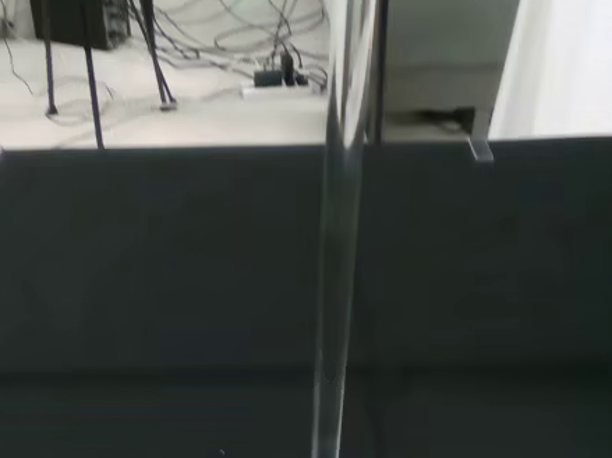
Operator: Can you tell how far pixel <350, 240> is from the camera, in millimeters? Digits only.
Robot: 732
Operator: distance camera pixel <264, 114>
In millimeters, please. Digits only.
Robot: 2628
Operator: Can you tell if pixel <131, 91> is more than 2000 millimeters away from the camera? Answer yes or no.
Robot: Yes
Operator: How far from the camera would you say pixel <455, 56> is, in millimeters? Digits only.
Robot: 2294
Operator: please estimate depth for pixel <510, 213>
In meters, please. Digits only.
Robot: 0.777
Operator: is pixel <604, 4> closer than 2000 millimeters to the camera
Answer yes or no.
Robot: Yes
